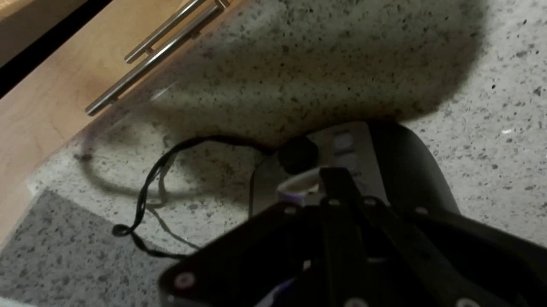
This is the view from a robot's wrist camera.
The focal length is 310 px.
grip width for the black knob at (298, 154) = 2.9cm
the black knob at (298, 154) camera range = 21.9cm
